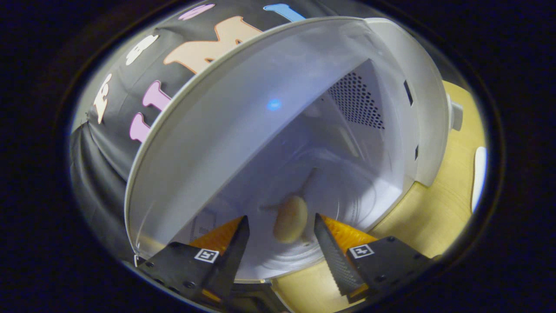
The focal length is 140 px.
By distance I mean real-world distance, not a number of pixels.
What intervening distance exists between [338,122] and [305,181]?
14.1 centimetres

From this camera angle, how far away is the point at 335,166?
0.234m

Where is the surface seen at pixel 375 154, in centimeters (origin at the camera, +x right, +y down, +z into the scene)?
(11.4, -0.8, 13.5)

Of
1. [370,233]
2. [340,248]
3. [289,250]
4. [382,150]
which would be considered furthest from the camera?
[289,250]

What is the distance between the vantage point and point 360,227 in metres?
0.137

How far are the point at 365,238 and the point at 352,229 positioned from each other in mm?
20

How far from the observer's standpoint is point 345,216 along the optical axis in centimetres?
16.5

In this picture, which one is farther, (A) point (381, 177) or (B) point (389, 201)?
(A) point (381, 177)

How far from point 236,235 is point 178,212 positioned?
0.224 ft

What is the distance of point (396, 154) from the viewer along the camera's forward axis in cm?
9.7

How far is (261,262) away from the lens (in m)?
0.172

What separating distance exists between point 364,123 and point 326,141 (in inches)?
5.21

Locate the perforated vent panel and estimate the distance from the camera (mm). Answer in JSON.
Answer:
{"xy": [356, 102], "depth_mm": 93}

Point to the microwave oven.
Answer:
(304, 130)

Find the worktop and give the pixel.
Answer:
(438,208)

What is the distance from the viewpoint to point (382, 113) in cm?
7.6

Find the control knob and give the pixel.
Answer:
(455, 115)

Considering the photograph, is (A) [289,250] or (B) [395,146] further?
(A) [289,250]

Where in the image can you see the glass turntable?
[347, 204]

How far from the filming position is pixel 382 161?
131 mm

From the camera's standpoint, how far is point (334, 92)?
106mm

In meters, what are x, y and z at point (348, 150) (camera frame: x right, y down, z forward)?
(0.107, -0.018, 0.193)
